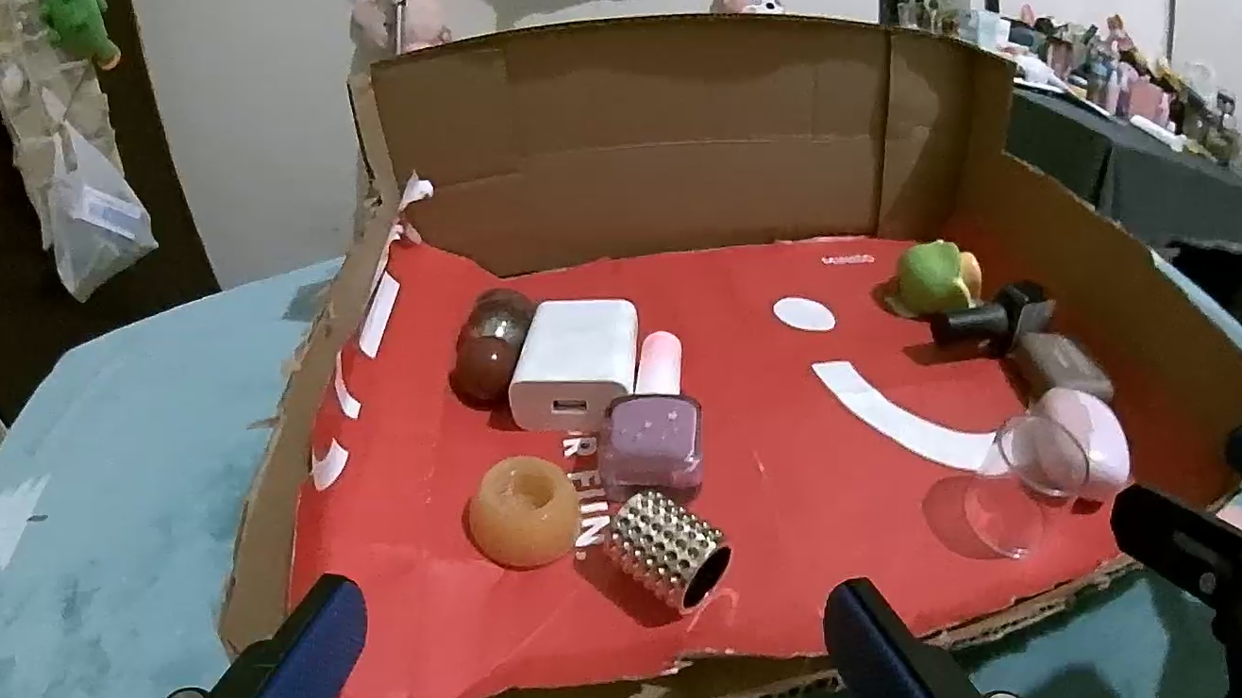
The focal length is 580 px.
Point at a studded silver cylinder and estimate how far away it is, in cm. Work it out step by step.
Location: (665, 552)
Edges: (618, 511), (714, 584)
Apparent size = √((714 - 618)² + (584 - 511)²) = 121 px
Actual size ≈ 3.5 cm
Depth = focal length · actual size / apparent size = 580 · 3.5 / 121 = 16.8 cm
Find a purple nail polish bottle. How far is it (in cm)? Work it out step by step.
Location: (654, 435)
Edges: (608, 413), (700, 413)
Apparent size = 700 - 608 = 92 px
Actual size ≈ 3.2 cm
Depth = focal length · actual size / apparent size = 580 · 3.2 / 92 = 20.2 cm
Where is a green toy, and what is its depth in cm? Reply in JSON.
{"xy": [932, 274], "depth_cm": 25.3}
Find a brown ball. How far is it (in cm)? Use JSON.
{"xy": [485, 363], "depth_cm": 22.7}
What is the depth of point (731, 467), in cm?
20.3
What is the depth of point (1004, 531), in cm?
16.8
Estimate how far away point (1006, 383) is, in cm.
22.5
